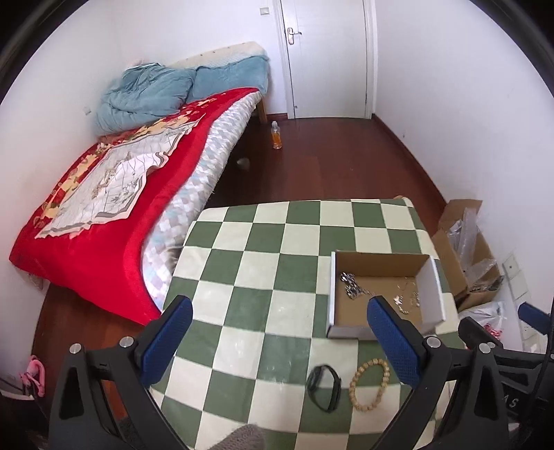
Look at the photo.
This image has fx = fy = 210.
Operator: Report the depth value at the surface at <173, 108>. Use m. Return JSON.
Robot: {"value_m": 1.345}
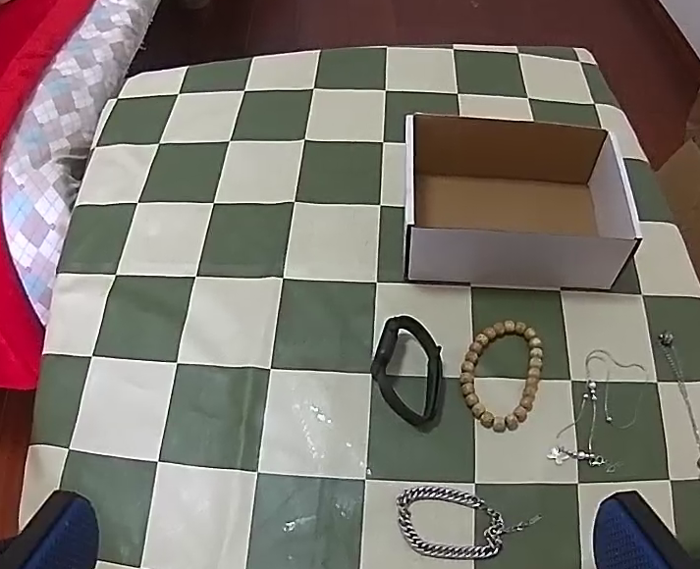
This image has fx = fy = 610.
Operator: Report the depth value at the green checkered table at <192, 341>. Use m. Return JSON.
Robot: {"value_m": 0.458}
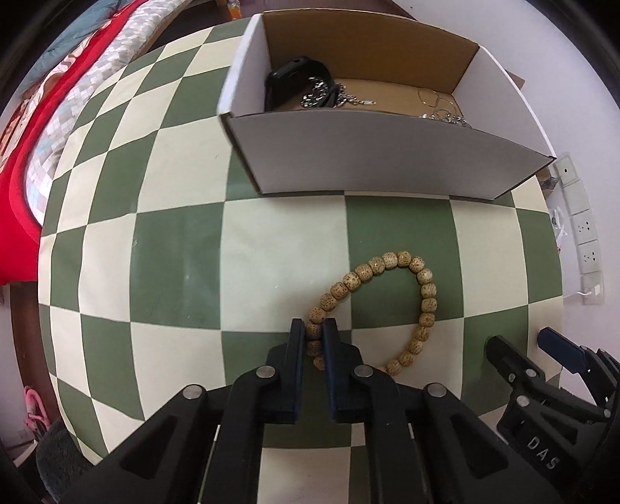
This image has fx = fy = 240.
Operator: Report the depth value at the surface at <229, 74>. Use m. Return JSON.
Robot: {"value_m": 0.077}
